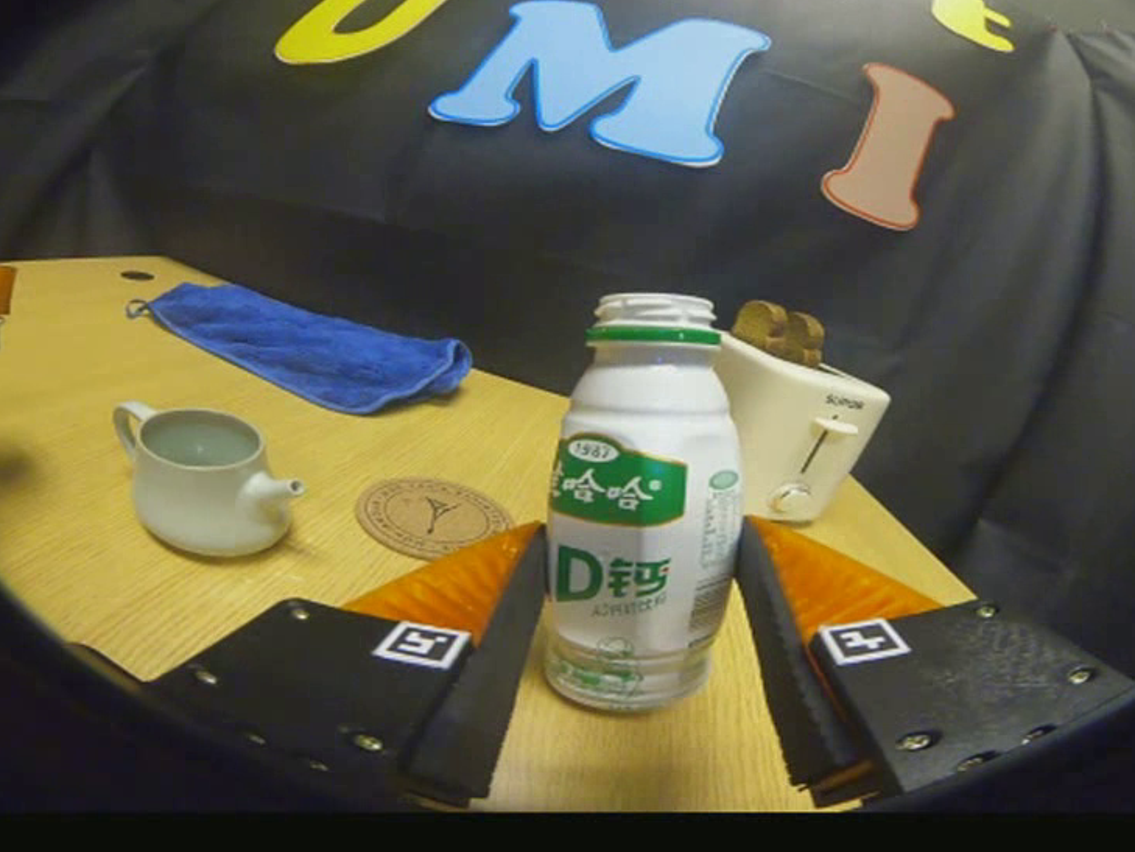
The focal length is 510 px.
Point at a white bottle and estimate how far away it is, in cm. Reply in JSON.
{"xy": [646, 458], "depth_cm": 12.0}
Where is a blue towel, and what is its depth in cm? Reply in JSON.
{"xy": [335, 362], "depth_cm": 41.1}
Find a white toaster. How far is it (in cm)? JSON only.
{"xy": [805, 408], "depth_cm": 35.7}
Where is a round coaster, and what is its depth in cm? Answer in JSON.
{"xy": [425, 513], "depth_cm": 26.5}
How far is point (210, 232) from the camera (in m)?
0.63
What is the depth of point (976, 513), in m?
0.57
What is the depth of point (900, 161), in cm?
50.1
